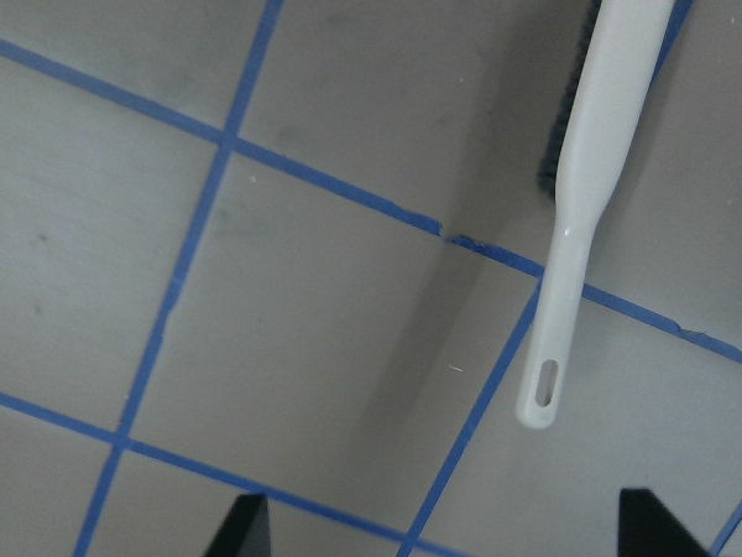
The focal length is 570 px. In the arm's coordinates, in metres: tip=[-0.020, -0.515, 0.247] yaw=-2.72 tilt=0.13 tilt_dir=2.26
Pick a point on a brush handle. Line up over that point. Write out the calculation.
Brush handle: at (562, 271)
Going straight down, the gripper lands at: (403, 302)
Offset right in the image ≈ 0.095 m
Offset up in the image ≈ 0.031 m
Image right, in the arm's axes = (cos(yaw), sin(yaw)) = (cos(-2.72), sin(-2.72)) = (-0.912, -0.409)
Image up, in the arm's axes = (-sin(yaw), cos(yaw)) = (0.409, -0.912)
Move = offset right × image right + offset up × image up = 0.095 × (-0.912, -0.409) + 0.031 × (0.409, -0.912) = (-0.074, -0.067) m
New position = tip + move = (-0.020, -0.515) + (-0.074, -0.067) = (-0.094, -0.582) m
Length of the move = √((-0.074)² + (-0.067)²) = 0.100 m
Already lined up (within 0.02 m)? 0.100 ≥ 0.02, so no
